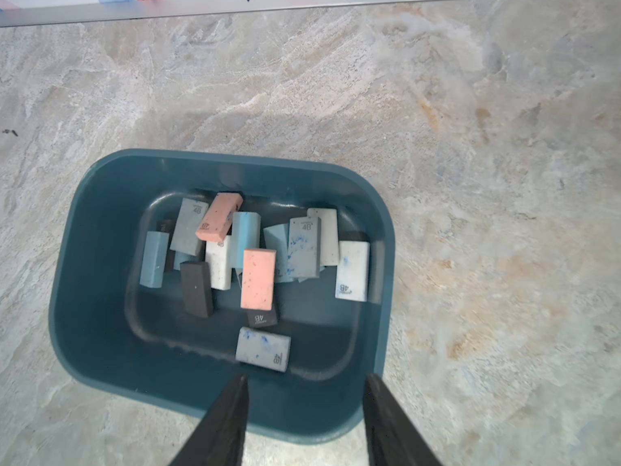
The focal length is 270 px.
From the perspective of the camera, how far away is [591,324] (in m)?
0.205

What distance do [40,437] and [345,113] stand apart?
1.353ft

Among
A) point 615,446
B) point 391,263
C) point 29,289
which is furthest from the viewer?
point 29,289

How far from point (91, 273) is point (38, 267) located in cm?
12.1

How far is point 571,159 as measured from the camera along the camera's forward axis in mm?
221

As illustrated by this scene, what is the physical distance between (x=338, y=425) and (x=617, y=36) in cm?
35.3

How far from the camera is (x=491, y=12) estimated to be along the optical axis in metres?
0.245

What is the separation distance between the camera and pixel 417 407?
0.216 meters

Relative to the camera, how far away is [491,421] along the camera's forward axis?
207 millimetres

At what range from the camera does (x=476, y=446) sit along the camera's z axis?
0.679 feet

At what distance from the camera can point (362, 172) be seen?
0.802 ft

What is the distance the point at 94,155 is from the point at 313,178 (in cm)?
25.7

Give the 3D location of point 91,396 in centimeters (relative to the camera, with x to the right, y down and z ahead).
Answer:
(-21.0, 14.6, 26.0)

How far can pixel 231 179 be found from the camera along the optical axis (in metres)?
0.221

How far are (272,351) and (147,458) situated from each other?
15.1cm

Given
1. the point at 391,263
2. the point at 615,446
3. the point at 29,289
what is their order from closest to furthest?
the point at 391,263
the point at 615,446
the point at 29,289

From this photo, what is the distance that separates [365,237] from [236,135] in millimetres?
155

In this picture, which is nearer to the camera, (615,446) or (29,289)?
(615,446)

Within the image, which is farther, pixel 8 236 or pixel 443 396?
pixel 8 236

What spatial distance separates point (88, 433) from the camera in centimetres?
25.6

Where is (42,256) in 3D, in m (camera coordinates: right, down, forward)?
(-0.284, 0.023, 0.288)

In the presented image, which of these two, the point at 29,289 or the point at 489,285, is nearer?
the point at 489,285

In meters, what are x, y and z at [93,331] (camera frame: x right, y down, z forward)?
(-0.178, 0.075, 0.223)
